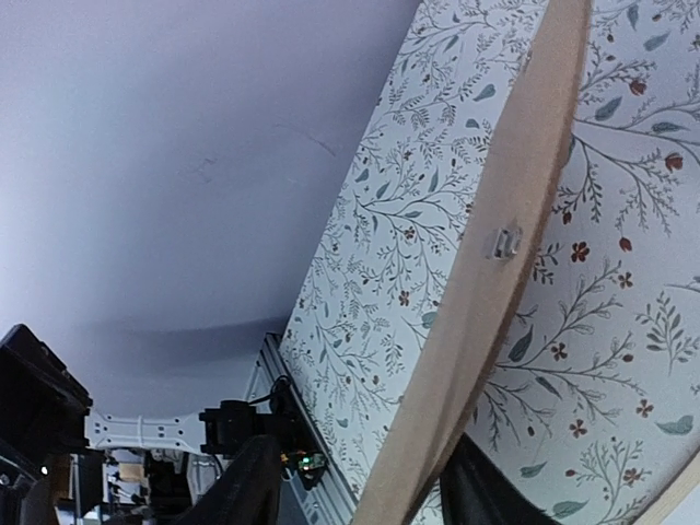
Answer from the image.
Estimate how far from the lens pixel (287, 296) is. Use mm. Reply in plain English.
Answer: Relative to the camera, pixel (287, 296) sits at a depth of 700 millimeters.
Is the gap between the camera and pixel (310, 182) smaller than 300 millimeters? Reply YES or NO.
Answer: NO
What's the depth of pixel (338, 377) in this frame (mm)? Reply in plain English.
Answer: Looking through the camera, pixel (338, 377) is about 491 millimeters away.
camera to pixel (193, 433) distance pls
Use mm. Reply in plain English.
Answer: Judging by eye, pixel (193, 433) is 445 millimeters from the camera.
Has pixel (197, 68) got more than 200 millimeters of space between it and the camera? Reply YES or NO.
Answer: YES
Measure the straight-line distance from pixel (197, 68) to pixel (508, 467). Use mm. Reply in plain English.
Answer: The distance of pixel (197, 68) from pixel (508, 467) is about 608 millimeters.
How far is pixel (508, 467) from where the picture was taken (mm)? Reply in plain English.
Answer: Pixel (508, 467) is at a depth of 263 millimeters.
Give the depth of pixel (278, 48) relative to the camera. Use mm. Reply in plain English.
Answer: Pixel (278, 48) is at a depth of 497 millimeters.
